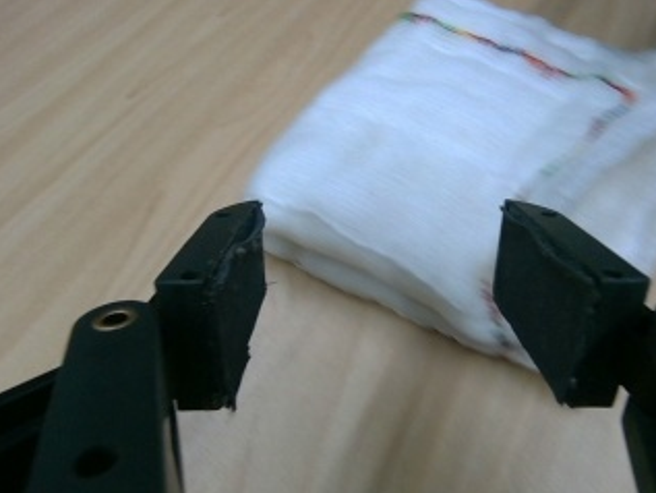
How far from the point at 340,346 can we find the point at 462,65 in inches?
4.52

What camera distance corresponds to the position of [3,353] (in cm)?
17.5

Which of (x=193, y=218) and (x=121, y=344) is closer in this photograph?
(x=121, y=344)

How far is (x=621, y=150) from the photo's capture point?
0.490 ft

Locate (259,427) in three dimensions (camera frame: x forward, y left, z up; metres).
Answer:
(0.144, 0.022, -0.058)

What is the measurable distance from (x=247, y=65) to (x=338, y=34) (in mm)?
52

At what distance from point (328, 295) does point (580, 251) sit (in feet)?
0.334

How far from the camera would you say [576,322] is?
0.070 meters

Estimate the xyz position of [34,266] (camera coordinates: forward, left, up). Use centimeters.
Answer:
(19.3, 12.3, -0.8)

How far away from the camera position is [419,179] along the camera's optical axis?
0.486 ft

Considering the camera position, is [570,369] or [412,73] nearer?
[570,369]

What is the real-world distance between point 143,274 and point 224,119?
0.086 meters

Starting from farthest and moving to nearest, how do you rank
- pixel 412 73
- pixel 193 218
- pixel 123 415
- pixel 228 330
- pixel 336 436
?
pixel 193 218 → pixel 412 73 → pixel 336 436 → pixel 228 330 → pixel 123 415

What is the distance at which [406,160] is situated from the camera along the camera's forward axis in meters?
0.151

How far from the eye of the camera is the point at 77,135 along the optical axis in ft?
0.764

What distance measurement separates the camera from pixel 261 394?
0.491 ft

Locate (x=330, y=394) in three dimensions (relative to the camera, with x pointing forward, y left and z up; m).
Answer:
(0.146, -0.001, -0.048)

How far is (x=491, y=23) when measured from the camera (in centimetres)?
18.3

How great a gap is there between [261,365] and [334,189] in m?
0.065

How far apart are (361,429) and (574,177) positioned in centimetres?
10.8

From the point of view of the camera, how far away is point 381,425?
138 mm

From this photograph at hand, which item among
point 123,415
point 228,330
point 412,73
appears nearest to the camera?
point 123,415

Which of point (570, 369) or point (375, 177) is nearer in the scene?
point (570, 369)
